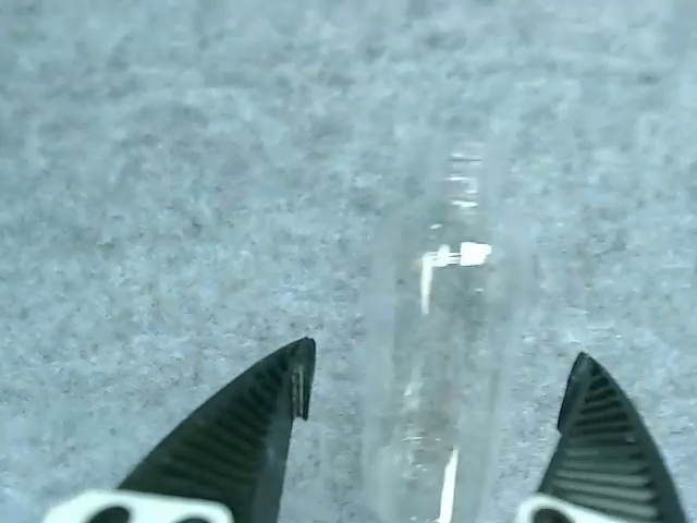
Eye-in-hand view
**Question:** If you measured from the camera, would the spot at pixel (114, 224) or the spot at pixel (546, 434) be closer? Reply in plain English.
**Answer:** Pretty sure it's the spot at pixel (114, 224).

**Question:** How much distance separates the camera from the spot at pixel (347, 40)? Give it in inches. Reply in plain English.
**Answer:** 5.1in, roughly.

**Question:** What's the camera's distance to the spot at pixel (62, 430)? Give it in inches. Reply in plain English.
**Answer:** 7.0in, roughly.

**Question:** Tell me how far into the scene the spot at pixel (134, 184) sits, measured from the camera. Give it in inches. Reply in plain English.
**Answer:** I'd say 5.6in.

